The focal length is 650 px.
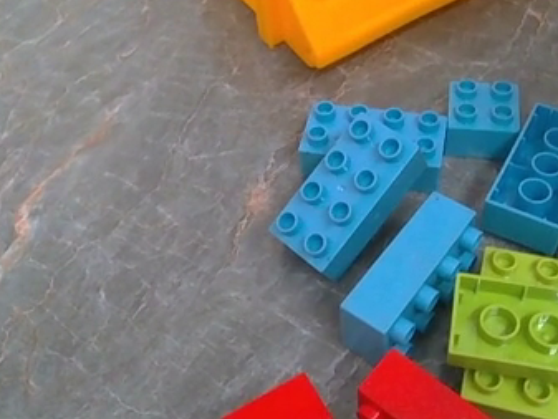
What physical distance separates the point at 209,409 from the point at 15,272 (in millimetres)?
115

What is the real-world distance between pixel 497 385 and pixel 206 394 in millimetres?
106

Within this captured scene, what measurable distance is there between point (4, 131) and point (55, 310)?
0.12 meters

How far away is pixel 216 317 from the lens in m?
0.27

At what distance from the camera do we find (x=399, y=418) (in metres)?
0.20

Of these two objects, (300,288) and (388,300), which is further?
(300,288)

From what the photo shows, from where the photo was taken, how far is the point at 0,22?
0.42m

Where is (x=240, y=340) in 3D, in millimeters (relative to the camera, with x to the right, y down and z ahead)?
(-15, 52, 260)

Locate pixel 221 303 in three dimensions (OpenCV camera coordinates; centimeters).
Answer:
(-2.4, 3.9, 27.2)

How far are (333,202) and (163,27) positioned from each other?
197mm

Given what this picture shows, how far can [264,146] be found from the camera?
324mm

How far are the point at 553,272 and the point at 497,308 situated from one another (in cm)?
3.4

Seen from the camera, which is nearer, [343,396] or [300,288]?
[343,396]

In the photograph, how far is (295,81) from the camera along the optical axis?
0.35 metres

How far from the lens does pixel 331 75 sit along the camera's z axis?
1.153 ft

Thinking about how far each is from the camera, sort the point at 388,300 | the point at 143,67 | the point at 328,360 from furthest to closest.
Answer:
the point at 143,67 → the point at 328,360 → the point at 388,300

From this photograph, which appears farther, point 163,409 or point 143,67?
point 143,67

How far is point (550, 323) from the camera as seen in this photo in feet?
0.73

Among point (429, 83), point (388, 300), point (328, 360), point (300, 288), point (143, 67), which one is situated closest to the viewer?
point (388, 300)

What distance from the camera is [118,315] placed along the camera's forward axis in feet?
0.90

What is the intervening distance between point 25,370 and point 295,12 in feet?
0.66

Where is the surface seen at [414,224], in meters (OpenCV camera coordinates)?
(0.052, 0.006, 0.247)

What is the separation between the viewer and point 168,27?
0.40 metres
